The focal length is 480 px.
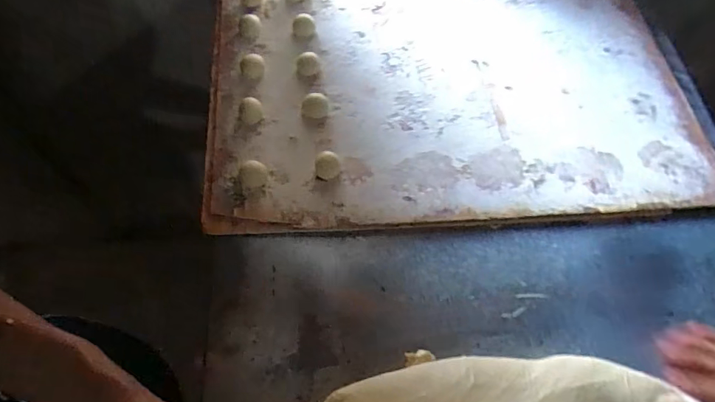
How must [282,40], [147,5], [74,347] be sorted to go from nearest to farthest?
[74,347]
[282,40]
[147,5]

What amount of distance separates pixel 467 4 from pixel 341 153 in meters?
0.34

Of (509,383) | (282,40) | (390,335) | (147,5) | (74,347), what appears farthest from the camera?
(147,5)

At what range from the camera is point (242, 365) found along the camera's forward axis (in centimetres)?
47.1

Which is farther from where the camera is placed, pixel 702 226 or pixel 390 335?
pixel 702 226

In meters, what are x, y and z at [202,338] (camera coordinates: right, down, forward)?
(-0.161, 0.143, 0.481)

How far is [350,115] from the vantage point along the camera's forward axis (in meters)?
0.62

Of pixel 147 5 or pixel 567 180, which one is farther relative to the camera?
pixel 147 5

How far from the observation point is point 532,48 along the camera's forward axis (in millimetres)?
701

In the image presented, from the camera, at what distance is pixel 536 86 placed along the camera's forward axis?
2.178 ft

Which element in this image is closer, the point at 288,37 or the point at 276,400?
the point at 276,400

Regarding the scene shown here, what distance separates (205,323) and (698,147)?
2.045 ft

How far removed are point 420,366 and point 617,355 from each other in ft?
0.65

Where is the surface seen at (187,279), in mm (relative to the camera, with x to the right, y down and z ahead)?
(-187, 86, 511)

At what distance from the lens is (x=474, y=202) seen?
574 millimetres

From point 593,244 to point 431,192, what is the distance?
0.19 m

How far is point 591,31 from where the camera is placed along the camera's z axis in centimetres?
72.6

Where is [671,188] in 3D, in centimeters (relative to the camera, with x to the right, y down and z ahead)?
(36.3, -1.4, 60.2)

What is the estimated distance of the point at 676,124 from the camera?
2.143ft

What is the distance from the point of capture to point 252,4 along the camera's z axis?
0.73m

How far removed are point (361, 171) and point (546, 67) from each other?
0.31 meters

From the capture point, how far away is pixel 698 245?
0.57 metres

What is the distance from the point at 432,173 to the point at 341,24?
27.7 cm
